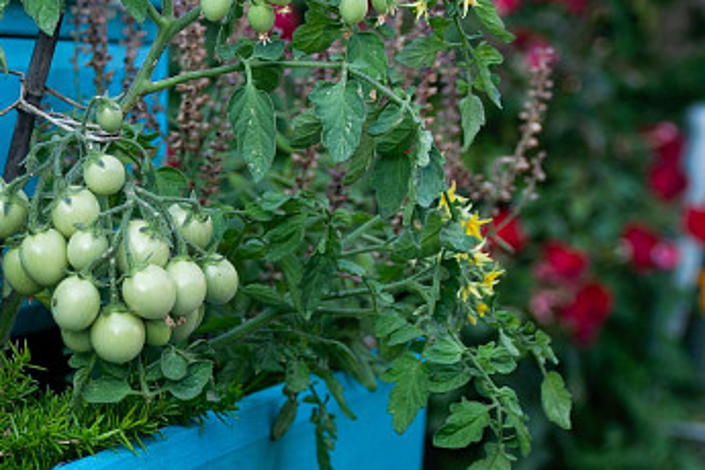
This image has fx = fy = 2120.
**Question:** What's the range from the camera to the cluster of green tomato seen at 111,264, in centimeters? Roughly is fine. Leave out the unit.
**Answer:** 129

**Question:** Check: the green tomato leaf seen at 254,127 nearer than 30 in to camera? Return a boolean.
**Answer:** false

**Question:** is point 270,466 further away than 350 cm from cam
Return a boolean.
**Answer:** false

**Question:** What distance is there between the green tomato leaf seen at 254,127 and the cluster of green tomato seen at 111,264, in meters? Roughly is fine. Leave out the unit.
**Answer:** 0.14

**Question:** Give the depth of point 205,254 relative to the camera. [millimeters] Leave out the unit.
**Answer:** 1336

